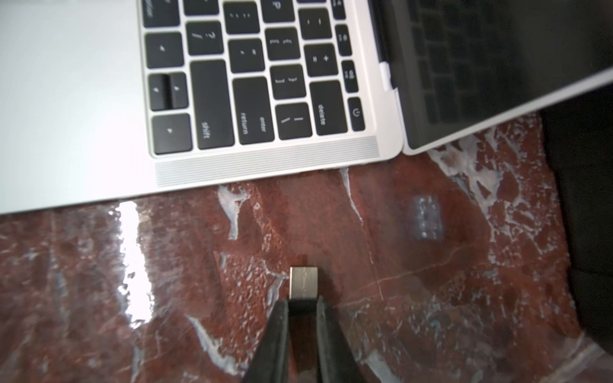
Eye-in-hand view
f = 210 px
Prompt: From this vantage point, how far off is the point at (83, 277)? Tell me briefly.
Response: About 9.4 cm from the camera.

Prompt: Estimate the camera's range to the laptop at (66, 115). Tell me briefly.
Response: Roughly 9.2 cm.

Prompt: Tell me how far into the scene the wireless mouse receiver at (304, 281) sits, measured from the camera. Tell me briefly.
Response: Looks like 9.9 cm.

